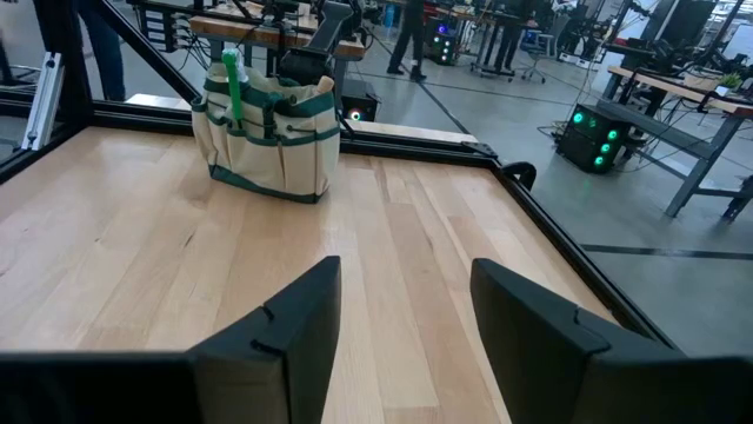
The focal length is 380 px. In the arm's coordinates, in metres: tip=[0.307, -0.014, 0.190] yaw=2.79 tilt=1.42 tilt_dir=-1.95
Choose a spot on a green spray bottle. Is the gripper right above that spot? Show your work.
Green spray bottle: pixel (234, 81)
Going straight down, the gripper lands: below the image
Gap right in the image ≈ -0.164 m
Gap up in the image ≈ 0.354 m
Image right, in the arm's axes = (cos(yaw), sin(yaw)) = (cos(2.79), sin(2.79)) = (-0.939, 0.344)
Image up, in the arm's axes = (-sin(yaw), cos(yaw)) = (-0.344, -0.939)
Move = gap right × image right + gap up × image up = -0.164 × (-0.939, 0.344) + 0.354 × (-0.344, -0.939) = (0.032, -0.389) m
Goal = tip + move = (0.307, -0.014) + (0.032, -0.389) = (0.339, -0.403) m
Length of the move = √(0.032² + (-0.389)²) = 0.390 m
Lined up (within 0.02 m)? 0.390 ≥ 0.02, so no
